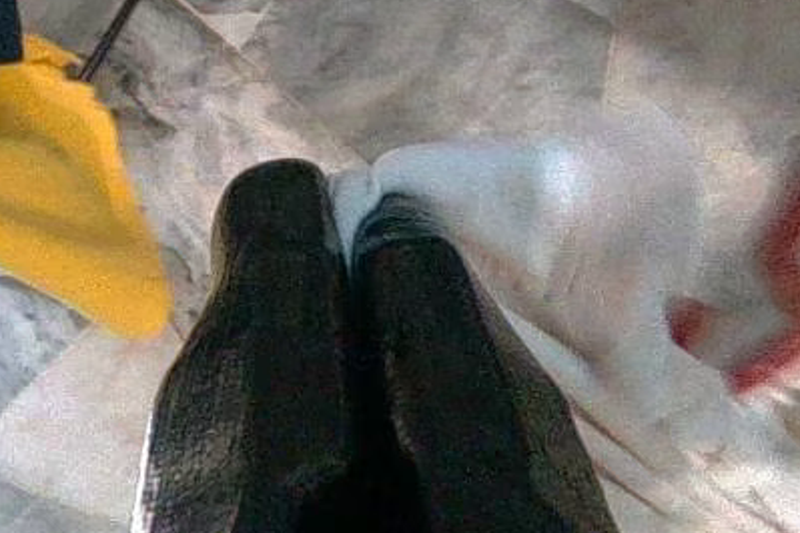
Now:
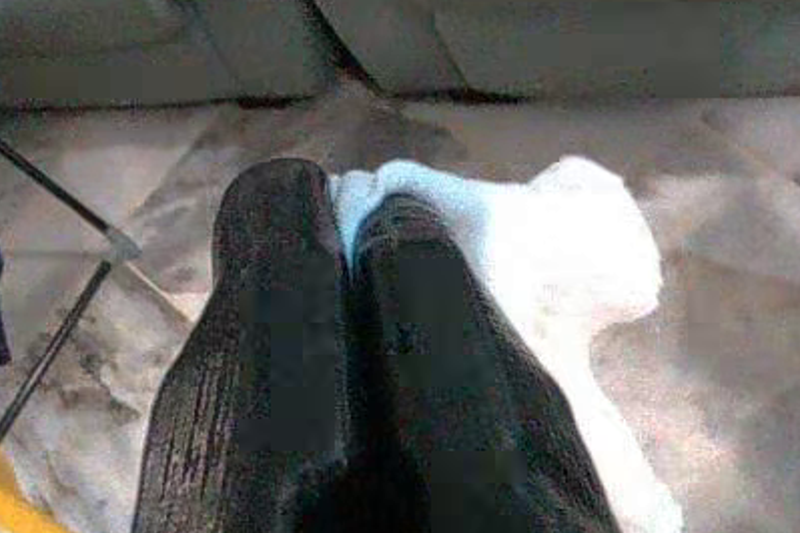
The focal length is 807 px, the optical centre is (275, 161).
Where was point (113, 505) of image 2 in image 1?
[153, 213]
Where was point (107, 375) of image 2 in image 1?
[144, 94]
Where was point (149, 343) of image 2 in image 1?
[186, 62]
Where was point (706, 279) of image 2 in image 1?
out of view
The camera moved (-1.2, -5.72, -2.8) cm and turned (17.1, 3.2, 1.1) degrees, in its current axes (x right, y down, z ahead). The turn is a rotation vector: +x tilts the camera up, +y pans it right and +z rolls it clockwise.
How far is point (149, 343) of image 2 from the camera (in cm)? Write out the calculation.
Same point in image 1: (186, 62)
Lens distortion: small
Corrected for the turn = (186, 62) rotated by (-17.1, -3.2, -1.1) degrees = (139, 307)
Disparity in y = 307 - 343 = -36 px
Pixels from centre = 307 - 161 = 146 px
Depth = (focal length * move down - pixels from centre * move ahead) / disparity = (807 * (-5.72) - 146 * (-2.8)) / (-36) = (-4616.04 - (-408.8)) / (-36) = -4207.24 / (-36) = 116.9 cm
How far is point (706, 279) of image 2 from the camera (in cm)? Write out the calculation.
Same point in image 1: out of view, so can't triangulate
Depth by eye: about 89.7 cm
